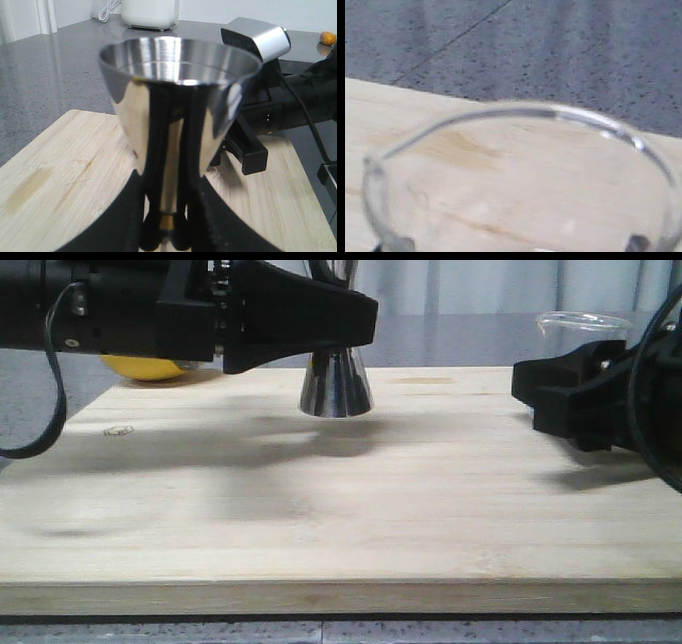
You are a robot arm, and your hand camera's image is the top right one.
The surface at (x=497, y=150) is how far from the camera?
212 millimetres

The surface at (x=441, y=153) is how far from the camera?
213 millimetres

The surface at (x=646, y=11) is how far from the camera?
391 millimetres

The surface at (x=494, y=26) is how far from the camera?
377 millimetres

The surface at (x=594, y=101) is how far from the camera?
280 millimetres

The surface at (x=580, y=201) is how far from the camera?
181 millimetres

